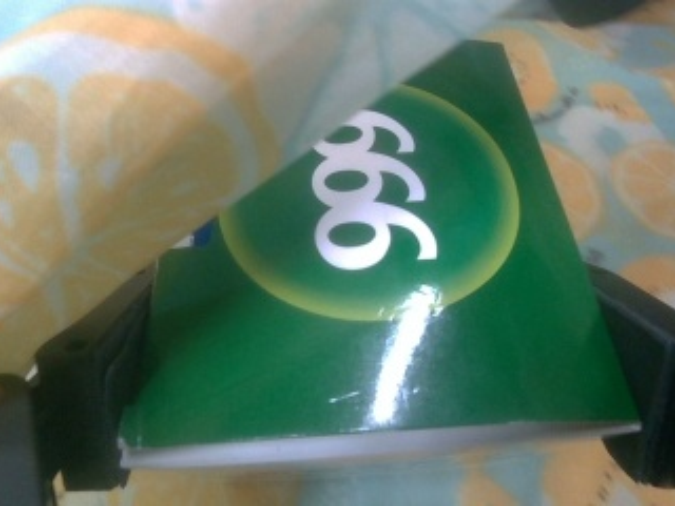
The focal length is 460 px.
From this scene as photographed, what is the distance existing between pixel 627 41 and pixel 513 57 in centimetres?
6.5

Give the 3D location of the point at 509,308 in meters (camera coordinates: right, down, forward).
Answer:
(0.025, 0.008, 0.069)

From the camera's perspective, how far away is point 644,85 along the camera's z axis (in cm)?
22.2

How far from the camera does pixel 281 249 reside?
72 millimetres

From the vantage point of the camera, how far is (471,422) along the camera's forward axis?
6.0 centimetres

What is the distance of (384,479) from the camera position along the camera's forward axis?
5.10 inches

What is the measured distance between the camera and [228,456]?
0.195 feet

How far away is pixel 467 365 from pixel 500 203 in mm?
29

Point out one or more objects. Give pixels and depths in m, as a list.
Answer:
- glossy green box [365,317]: 0.067 m

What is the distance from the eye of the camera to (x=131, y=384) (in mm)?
63

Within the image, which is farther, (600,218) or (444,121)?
(600,218)

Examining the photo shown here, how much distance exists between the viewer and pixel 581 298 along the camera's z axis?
71mm

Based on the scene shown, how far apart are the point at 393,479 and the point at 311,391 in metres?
0.085

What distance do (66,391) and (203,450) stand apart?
0.065ft

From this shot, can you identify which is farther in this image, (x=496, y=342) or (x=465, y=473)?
(x=465, y=473)

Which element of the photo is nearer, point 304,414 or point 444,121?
point 304,414

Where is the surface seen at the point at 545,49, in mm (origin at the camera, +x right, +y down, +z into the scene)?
(103, -101, 230)

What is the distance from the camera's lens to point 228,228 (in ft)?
0.244
